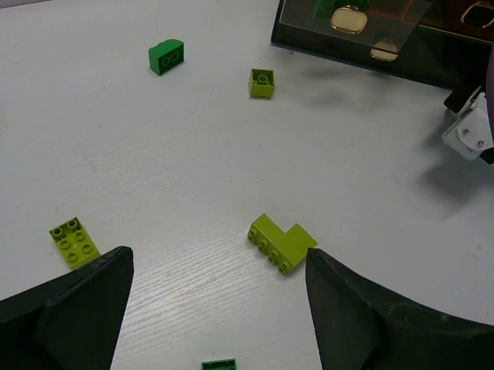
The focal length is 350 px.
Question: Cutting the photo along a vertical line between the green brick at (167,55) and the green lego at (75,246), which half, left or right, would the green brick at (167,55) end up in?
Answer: right

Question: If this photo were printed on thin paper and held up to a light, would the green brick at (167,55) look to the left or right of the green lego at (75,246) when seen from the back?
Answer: left

